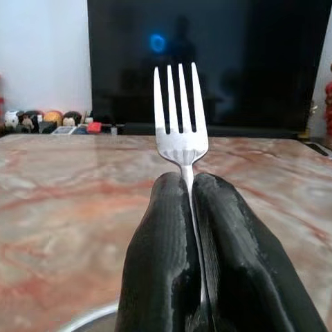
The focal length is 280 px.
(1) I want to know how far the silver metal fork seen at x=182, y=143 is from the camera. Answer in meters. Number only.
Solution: 0.124
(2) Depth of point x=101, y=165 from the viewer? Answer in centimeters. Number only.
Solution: 59.9
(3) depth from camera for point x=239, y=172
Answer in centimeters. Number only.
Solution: 57.5
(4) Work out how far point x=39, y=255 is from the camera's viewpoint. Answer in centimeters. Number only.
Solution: 31.6
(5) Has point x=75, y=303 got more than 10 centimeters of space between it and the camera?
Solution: yes
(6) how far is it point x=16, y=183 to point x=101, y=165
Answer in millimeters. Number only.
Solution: 169
